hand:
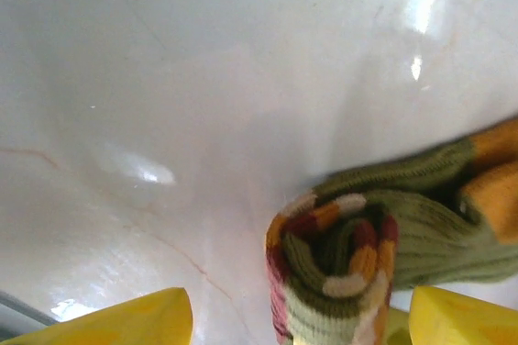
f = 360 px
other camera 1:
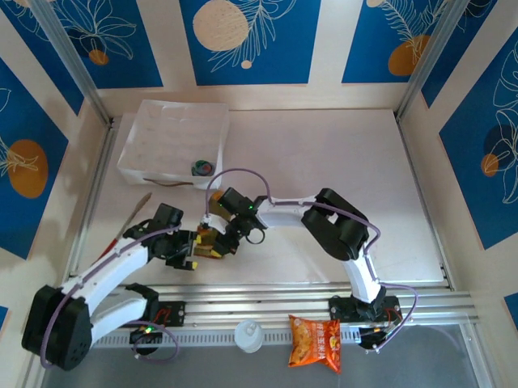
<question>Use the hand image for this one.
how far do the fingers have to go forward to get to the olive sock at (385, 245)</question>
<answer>9mm</answer>
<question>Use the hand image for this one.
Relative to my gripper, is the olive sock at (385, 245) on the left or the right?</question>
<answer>Right</answer>
